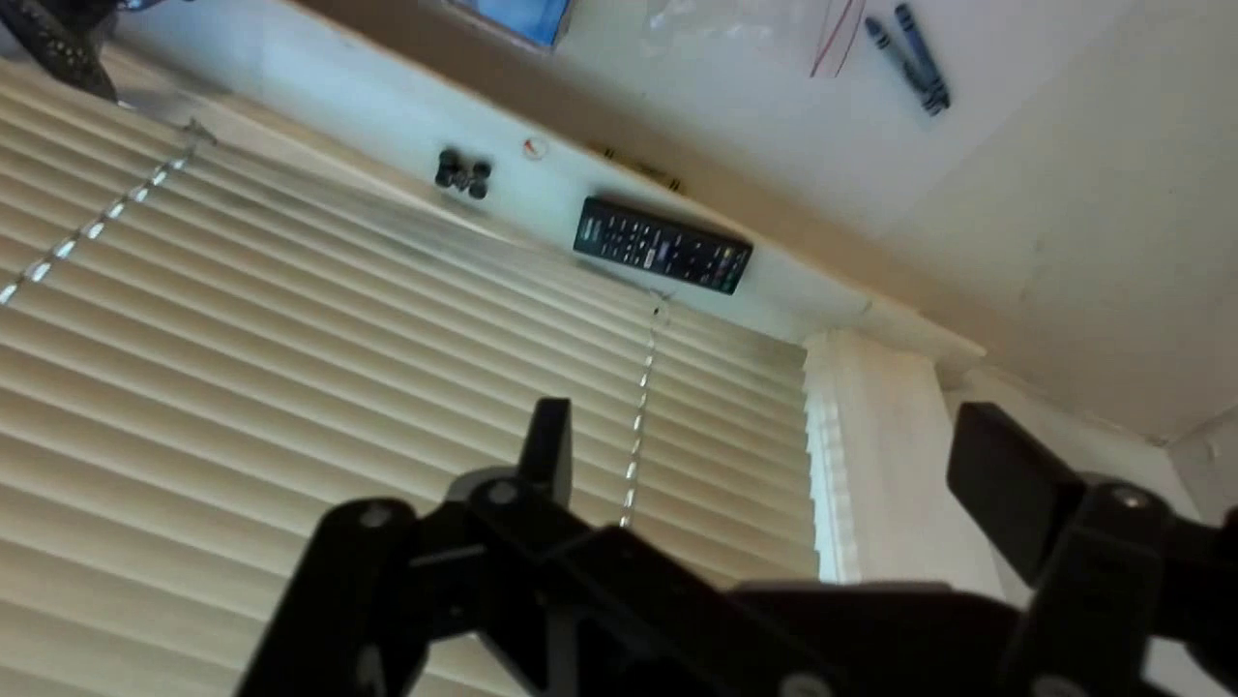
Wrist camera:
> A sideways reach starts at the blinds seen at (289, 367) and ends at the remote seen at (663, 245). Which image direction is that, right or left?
right
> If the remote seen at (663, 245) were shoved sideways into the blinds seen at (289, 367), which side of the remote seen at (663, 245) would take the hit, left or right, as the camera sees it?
left
